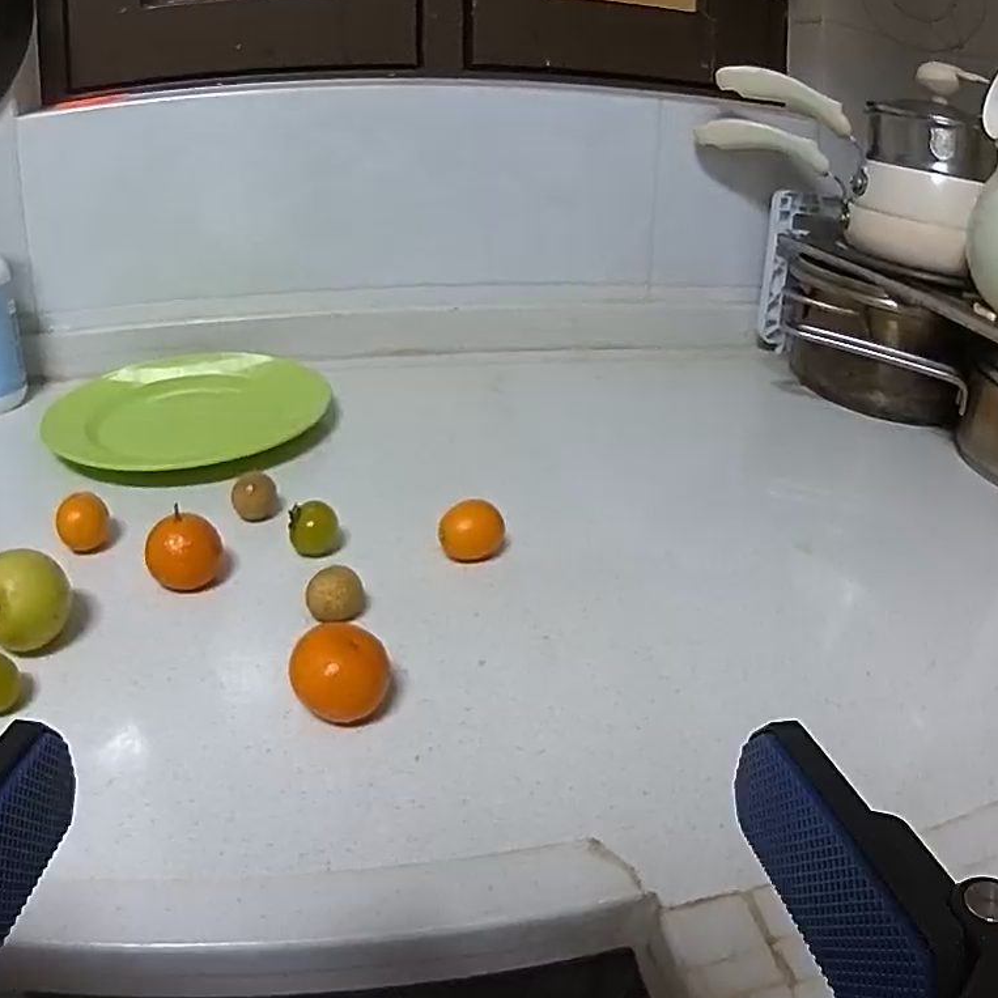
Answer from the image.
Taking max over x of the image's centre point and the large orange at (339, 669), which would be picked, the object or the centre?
the centre
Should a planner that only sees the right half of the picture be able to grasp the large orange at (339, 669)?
no
